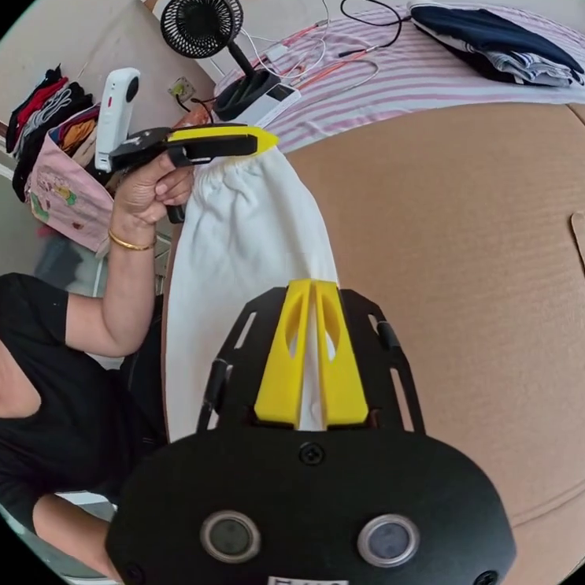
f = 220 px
point (461, 155) observed depth:
230mm
point (188, 367)–point (400, 295) distance:
364mm
true distance point (469, 350) to point (461, 155):
279mm
further back: point (440, 190) or point (337, 139):
point (337, 139)
point (421, 198) vs point (469, 350) closest:
point (469, 350)
dist point (421, 198) to point (337, 139):
205mm
point (188, 367) range from camera:
366mm
